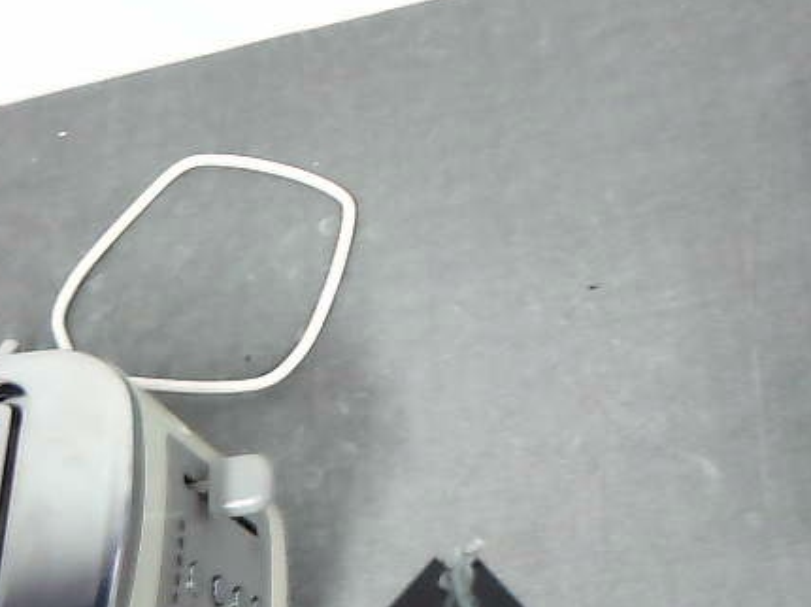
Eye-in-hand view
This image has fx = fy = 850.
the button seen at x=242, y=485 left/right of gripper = left
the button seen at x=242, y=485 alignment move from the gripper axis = 9.3 cm to the left, 8.3 cm down
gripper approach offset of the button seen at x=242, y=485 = 20.2 cm
